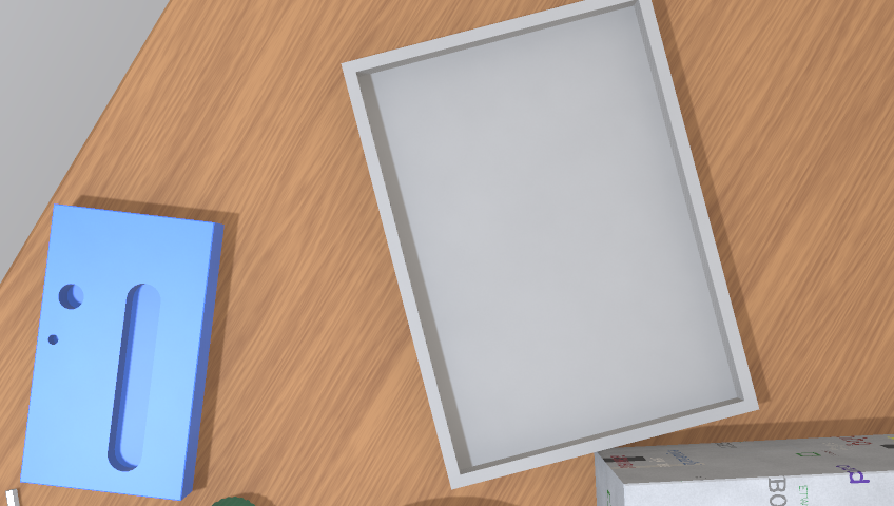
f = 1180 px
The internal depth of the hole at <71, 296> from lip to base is 1.4 cm.
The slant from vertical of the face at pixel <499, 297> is 90 deg.
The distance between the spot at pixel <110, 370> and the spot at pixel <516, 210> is 22.3 cm.
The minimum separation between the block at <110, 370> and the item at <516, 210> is 8.2 cm.
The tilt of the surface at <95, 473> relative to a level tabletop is 0 deg.
